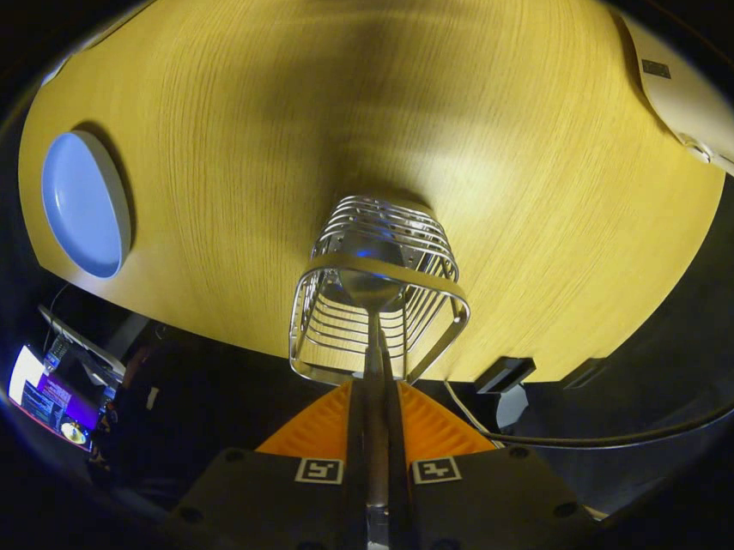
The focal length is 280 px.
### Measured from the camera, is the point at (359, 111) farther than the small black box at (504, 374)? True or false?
False

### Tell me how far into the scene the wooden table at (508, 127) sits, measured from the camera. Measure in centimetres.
Around 13.3 cm

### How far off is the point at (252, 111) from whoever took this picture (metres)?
Around 0.141 m

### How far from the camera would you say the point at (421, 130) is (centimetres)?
Around 14.3 cm

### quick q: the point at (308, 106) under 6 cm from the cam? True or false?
False

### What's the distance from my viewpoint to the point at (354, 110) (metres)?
Around 0.139 m

